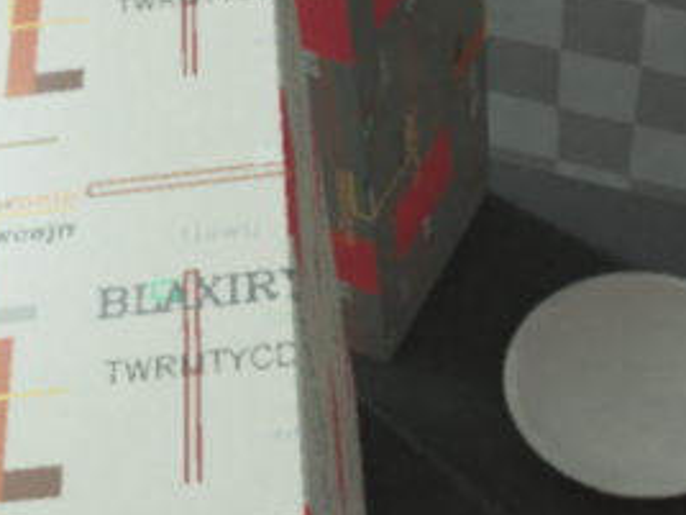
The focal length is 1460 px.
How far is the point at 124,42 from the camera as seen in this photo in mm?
260

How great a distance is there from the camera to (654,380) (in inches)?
17.82

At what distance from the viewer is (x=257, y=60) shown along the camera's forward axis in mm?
253

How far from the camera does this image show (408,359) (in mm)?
471

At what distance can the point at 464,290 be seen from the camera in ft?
1.596

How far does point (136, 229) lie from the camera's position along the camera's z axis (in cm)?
23.2

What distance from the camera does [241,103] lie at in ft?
0.811
